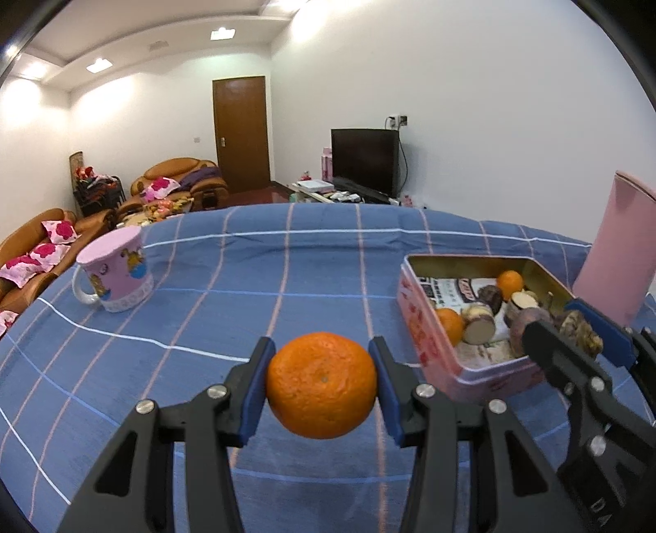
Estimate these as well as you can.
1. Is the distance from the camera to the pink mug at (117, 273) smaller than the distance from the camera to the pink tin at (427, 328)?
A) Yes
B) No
B
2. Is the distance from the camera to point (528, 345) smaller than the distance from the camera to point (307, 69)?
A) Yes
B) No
A
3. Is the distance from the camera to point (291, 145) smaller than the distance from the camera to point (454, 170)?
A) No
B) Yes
A
